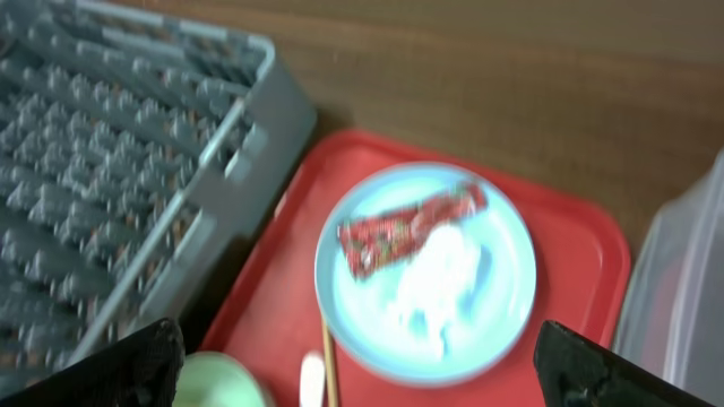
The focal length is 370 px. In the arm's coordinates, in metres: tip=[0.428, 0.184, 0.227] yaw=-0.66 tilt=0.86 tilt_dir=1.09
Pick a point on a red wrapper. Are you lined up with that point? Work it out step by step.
Red wrapper: pixel (380, 239)
Going straight down, the gripper lands at: (414, 354)
Error right in the image ~ -0.025 m
Error up in the image ~ 0.097 m
Image right, in the arm's axes = (cos(yaw), sin(yaw)) = (cos(-0.66), sin(-0.66)) = (0.790, -0.613)
Image up, in the arm's axes = (-sin(yaw), cos(yaw)) = (0.613, 0.790)
Move = error right * image right + error up * image up = -0.025 * (0.790, -0.613) + 0.097 * (0.613, 0.790) = (0.040, 0.092) m
Goal = tip + move = (0.428, 0.184) + (0.040, 0.092) = (0.468, 0.276) m
Distance to move = sqrt(0.040**2 + 0.092**2) = 0.100 m
Lined up (within 0.02 m)? 0.100 >= 0.02, so no
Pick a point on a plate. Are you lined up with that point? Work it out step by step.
Plate: pixel (481, 338)
Going straight down, the gripper lands at: (414, 354)
Error right in the image ~ 0.052 m
Error up in the image ~ 0.011 m
Image right, in the arm's axes = (cos(yaw), sin(yaw)) = (cos(-0.66), sin(-0.66)) = (0.790, -0.613)
Image up, in the arm's axes = (-sin(yaw), cos(yaw)) = (0.613, 0.790)
Move = error right * image right + error up * image up = 0.052 * (0.790, -0.613) + 0.011 * (0.613, 0.790) = (0.048, -0.023) m
Goal = tip + move = (0.428, 0.184) + (0.048, -0.023) = (0.476, 0.161) m
Distance to move = sqrt(0.048**2 + (-0.023)**2) = 0.053 m
Lined up (within 0.02 m)? 0.053 >= 0.02, so no
